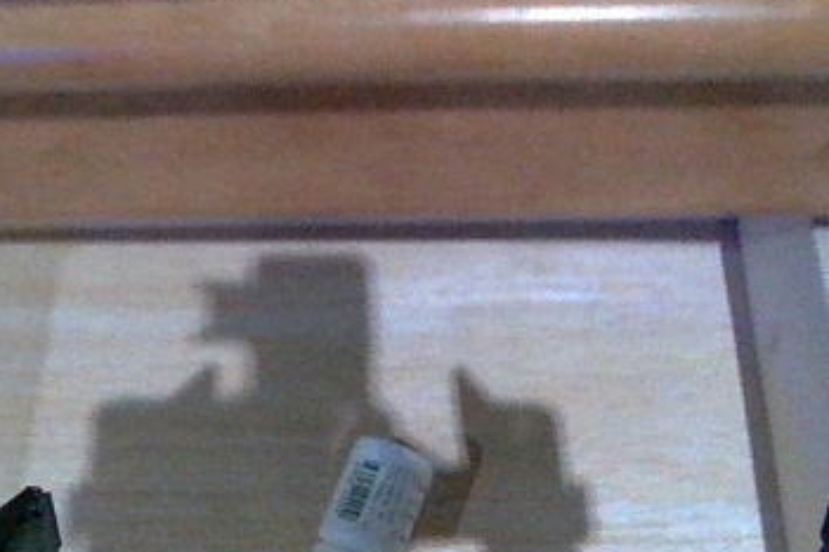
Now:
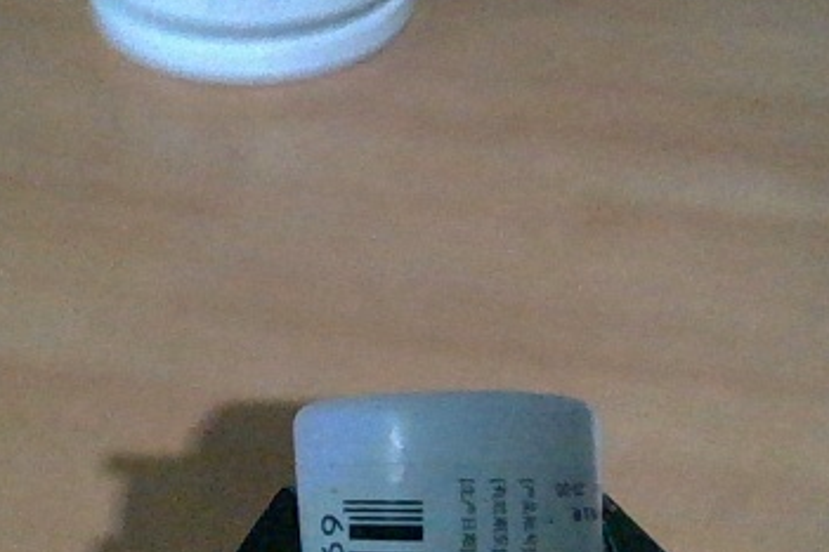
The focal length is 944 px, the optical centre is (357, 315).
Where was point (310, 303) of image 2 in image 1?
out of view
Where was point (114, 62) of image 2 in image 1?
out of view
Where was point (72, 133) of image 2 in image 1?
out of view
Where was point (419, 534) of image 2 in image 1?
moved
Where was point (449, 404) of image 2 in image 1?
moved
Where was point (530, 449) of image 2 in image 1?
moved
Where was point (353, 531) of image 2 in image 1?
moved
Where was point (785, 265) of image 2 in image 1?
out of view
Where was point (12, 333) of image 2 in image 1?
out of view
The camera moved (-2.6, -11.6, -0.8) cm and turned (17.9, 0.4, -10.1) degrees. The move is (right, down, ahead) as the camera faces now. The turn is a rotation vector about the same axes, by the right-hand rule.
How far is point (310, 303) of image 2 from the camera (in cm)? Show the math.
Same point in image 1: out of view, so can't triangulate
Depth by eye ≈ 26.0 cm
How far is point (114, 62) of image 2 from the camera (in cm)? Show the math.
Same point in image 1: out of view, so can't triangulate
Depth by eye ≈ 33.7 cm
